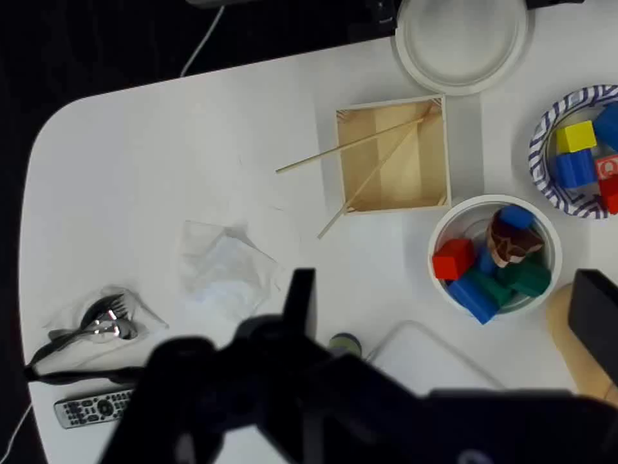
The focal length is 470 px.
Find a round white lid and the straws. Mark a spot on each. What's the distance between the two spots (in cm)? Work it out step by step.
Round white lid: pixel (463, 38), depth ~ 56.6 cm
Straws: pixel (362, 140), depth ~ 59.4 cm
Difference across the image ~ 16.6 cm
Depth difference = 59.4 - 56.6 = 2.8 cm
Straight-line distance = sqrt(difference across the image**2 + depth difference**2) = sqrt(16.6**2 + 2.8**2) = 16.8 cm
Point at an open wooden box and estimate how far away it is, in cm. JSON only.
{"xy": [418, 174], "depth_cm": 61.3}
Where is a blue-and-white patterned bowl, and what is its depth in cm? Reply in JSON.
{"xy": [539, 157], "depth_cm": 56.2}
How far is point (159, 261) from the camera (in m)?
0.726
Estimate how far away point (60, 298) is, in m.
0.782
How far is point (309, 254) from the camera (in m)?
0.674
